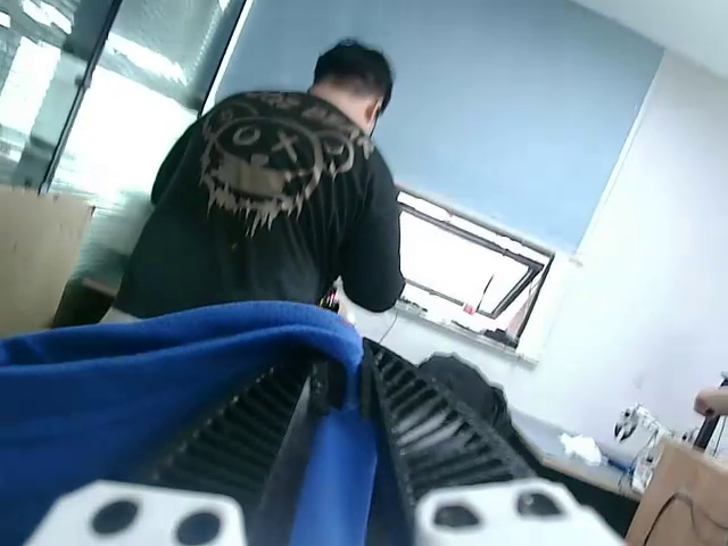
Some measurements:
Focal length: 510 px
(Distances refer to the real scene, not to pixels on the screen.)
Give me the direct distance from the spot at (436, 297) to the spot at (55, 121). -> 1.76 meters.
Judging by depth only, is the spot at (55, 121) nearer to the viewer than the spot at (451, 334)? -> Yes.
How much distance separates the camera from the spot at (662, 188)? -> 2.63 meters.
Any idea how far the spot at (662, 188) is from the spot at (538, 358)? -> 1.08 meters.
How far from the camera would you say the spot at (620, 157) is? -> 2.61 meters.
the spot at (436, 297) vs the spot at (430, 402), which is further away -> The spot at (436, 297).
